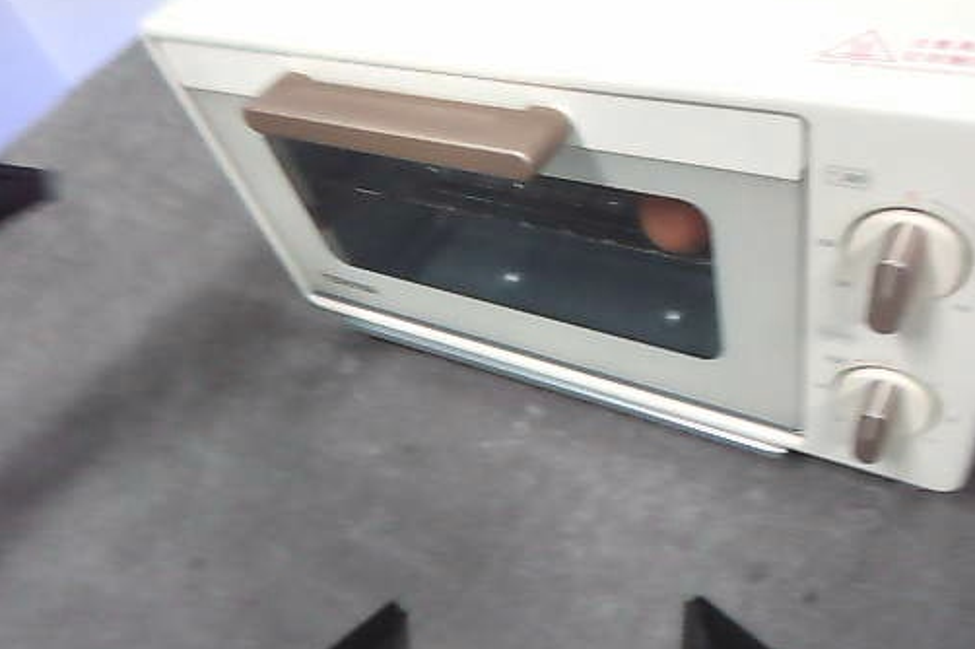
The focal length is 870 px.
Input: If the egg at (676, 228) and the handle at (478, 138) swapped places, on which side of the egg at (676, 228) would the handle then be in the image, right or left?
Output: Right.
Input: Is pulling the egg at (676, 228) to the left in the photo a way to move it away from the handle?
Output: No.
